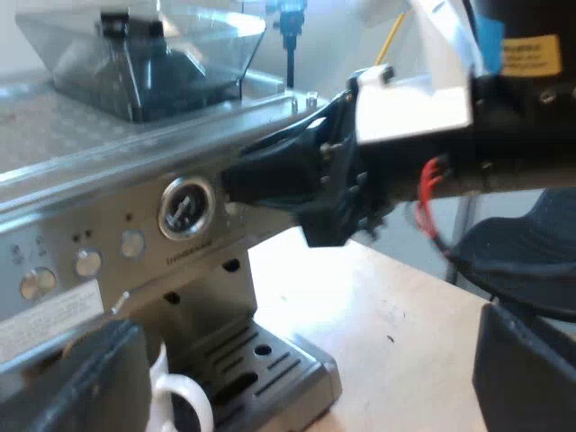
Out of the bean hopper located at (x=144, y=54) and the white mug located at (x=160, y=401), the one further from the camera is the white mug.
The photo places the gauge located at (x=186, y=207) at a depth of 372 millimeters.
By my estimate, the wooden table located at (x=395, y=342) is 683 millimeters from the camera.
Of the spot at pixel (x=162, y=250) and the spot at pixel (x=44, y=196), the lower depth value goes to the spot at pixel (x=44, y=196).
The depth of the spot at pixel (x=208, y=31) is 401 millimeters.
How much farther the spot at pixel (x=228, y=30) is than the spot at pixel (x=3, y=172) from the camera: 96 millimeters.
